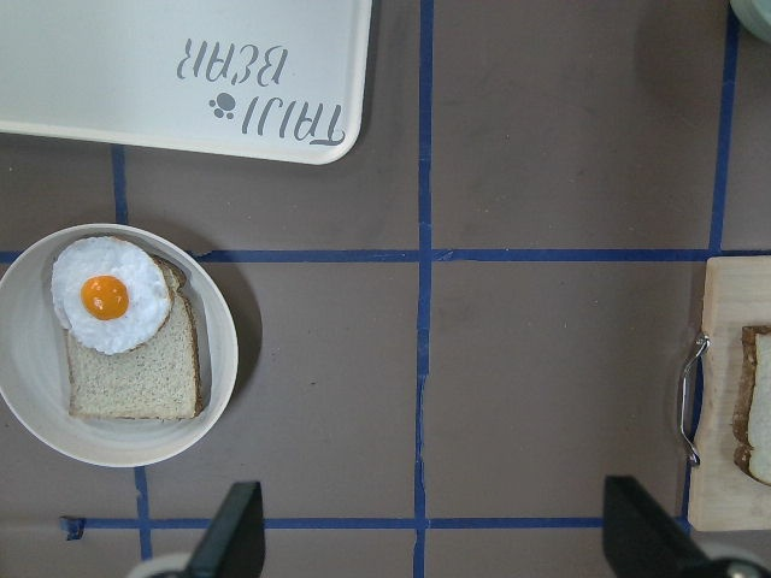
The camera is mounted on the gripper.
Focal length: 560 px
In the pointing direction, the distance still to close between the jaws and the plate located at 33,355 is 0.299 m.
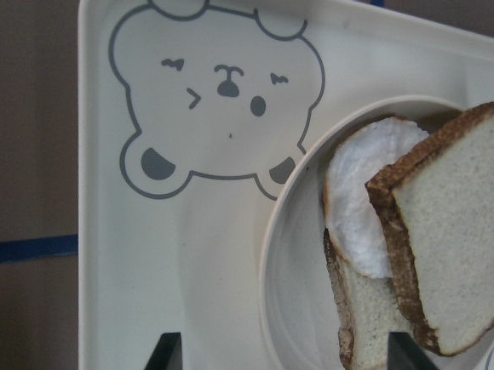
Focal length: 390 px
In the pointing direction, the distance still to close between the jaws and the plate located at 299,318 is 0.075 m.
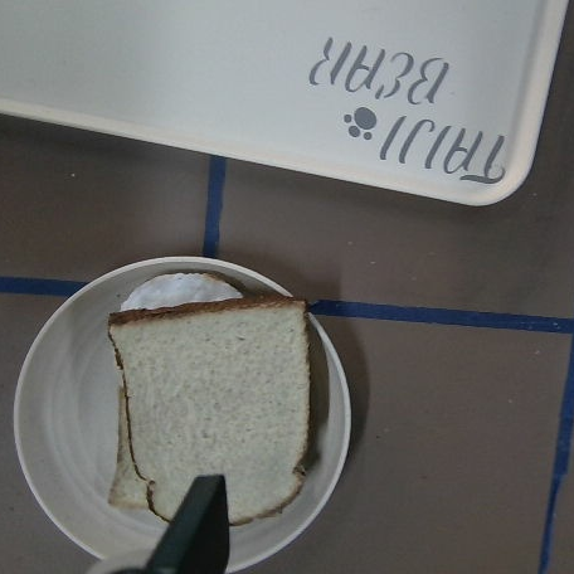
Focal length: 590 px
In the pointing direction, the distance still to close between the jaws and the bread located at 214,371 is 0.173 m.
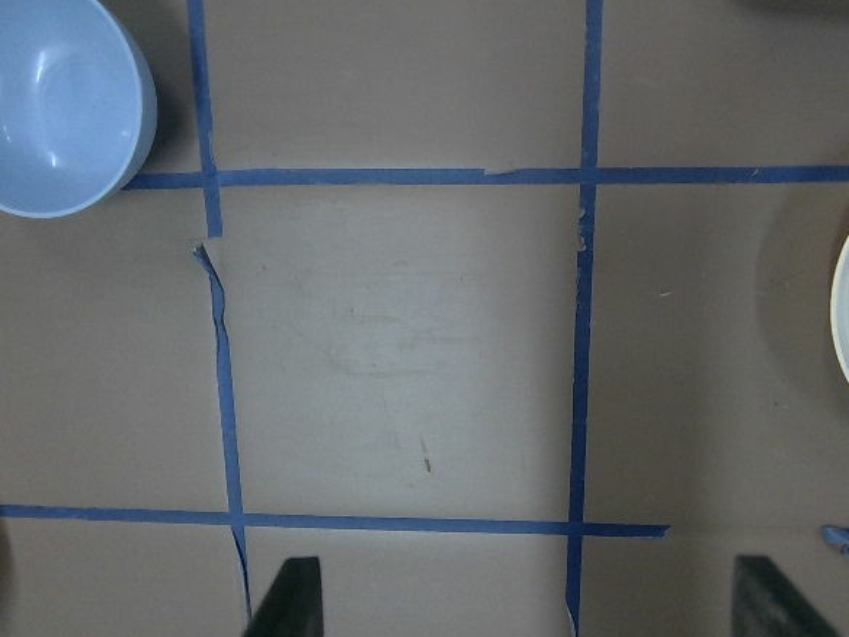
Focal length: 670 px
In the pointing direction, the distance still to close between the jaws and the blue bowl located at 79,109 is 0.278 m.
